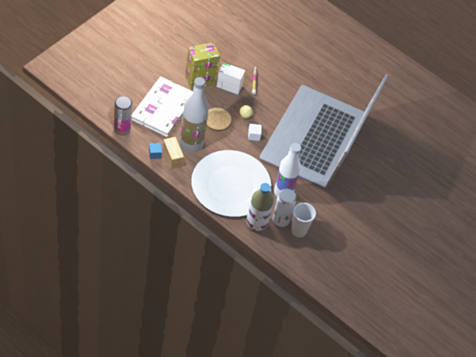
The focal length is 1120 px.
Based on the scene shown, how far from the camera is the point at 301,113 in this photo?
3.58 meters

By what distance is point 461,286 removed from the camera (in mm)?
3295

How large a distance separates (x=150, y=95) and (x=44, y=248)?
1.916 feet

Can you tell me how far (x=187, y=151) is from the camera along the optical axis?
3459 millimetres

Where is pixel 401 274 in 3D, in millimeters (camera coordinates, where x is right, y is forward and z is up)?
(484, 3295, -284)

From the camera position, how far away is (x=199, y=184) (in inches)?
133.19

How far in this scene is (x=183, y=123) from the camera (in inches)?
132.81

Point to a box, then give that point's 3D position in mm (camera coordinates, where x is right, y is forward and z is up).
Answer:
(202,64), at (-111, 3514, 360)

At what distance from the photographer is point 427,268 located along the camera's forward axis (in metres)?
3.32

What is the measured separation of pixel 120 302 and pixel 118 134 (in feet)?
1.75

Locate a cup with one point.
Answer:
[302,219]

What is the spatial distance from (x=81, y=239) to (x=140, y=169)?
4.175ft

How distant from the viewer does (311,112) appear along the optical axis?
3590 mm

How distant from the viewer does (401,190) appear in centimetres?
347.1

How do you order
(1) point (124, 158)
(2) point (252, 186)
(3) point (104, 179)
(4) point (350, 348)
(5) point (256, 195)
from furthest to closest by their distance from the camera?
(1) point (124, 158) → (2) point (252, 186) → (5) point (256, 195) → (3) point (104, 179) → (4) point (350, 348)

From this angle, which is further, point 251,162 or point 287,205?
point 251,162

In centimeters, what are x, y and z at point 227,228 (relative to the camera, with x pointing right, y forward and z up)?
(-3.2, 331.7, -14.9)

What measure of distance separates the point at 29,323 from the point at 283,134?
1196 millimetres

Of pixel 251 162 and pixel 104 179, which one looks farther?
pixel 251 162
